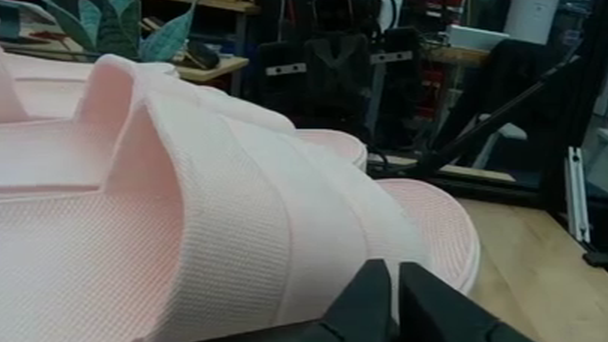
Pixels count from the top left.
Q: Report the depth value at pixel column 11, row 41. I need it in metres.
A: 2.07
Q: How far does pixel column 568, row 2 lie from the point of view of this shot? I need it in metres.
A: 4.37
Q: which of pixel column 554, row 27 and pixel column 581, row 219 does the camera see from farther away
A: pixel column 554, row 27
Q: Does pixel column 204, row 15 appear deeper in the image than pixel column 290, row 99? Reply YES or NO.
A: YES.
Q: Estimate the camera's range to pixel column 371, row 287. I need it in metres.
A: 0.09
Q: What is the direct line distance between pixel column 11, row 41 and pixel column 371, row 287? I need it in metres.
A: 2.36
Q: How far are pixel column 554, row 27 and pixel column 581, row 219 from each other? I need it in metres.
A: 4.46
